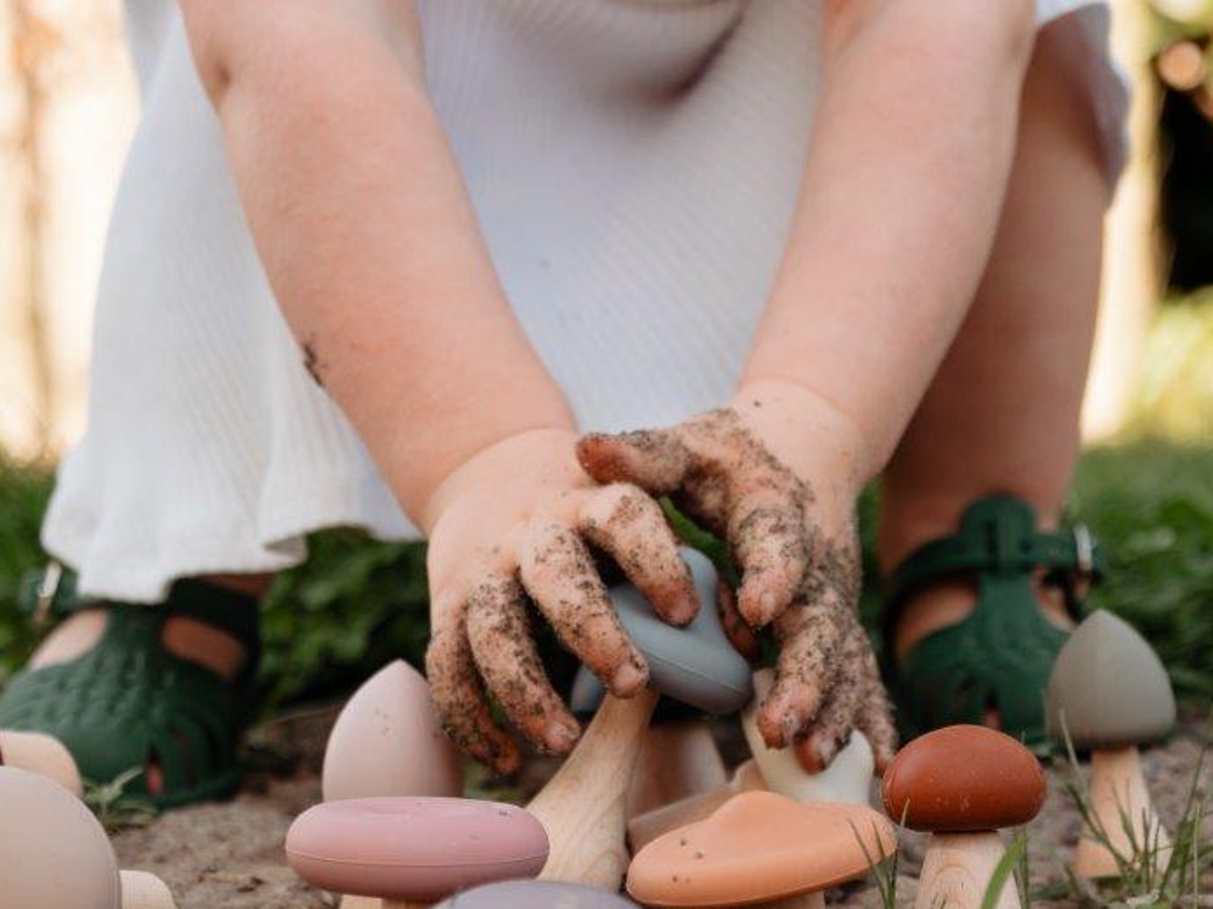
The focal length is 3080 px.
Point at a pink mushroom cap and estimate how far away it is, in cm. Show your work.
Location: (414, 845)
Endpoints: (283, 848), (545, 843)
Size in pixels = √((545 − 283)² + (848 − 843)²) = 262 px
Actual size ≈ 5.5 cm
Depth = focal length × actual size / size in pixels = 3080 × 5.5 / 262 = 64.7 cm
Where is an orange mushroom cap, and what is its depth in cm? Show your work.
Location: (760, 854)
Endpoints: (625, 881), (894, 827)
Size in pixels = √((894 − 625)² + (881 − 827)²) = 274 px
Actual size ≈ 5.7 cm
Depth = focal length × actual size / size in pixels = 3080 × 5.7 / 274 = 64.1 cm
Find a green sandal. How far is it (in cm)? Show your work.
Location: (143, 693)
Endpoints: (16, 676), (250, 721)
Size in pixels = √((250 − 16)² + (721 − 676)²) = 238 px
Actual size ≈ 7.1 cm
Depth = focal length × actual size / size in pixels = 3080 × 7.1 / 238 = 91.9 cm
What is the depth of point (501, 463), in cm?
74.2
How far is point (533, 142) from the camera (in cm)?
92.7
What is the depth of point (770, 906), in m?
0.653
